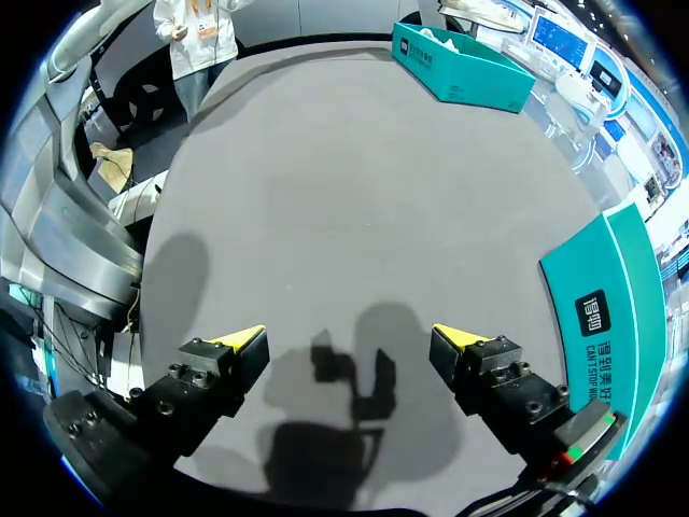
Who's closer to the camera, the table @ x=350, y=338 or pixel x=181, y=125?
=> The table @ x=350, y=338
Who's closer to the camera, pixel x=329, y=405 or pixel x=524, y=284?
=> Pixel x=329, y=405
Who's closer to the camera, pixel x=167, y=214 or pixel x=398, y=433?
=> Pixel x=398, y=433
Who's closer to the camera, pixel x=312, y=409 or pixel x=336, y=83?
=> Pixel x=312, y=409
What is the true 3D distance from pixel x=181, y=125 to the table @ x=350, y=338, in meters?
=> 1.566 metres
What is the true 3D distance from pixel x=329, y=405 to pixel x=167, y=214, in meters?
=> 0.381 metres
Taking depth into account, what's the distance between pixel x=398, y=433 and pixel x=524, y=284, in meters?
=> 0.250 metres
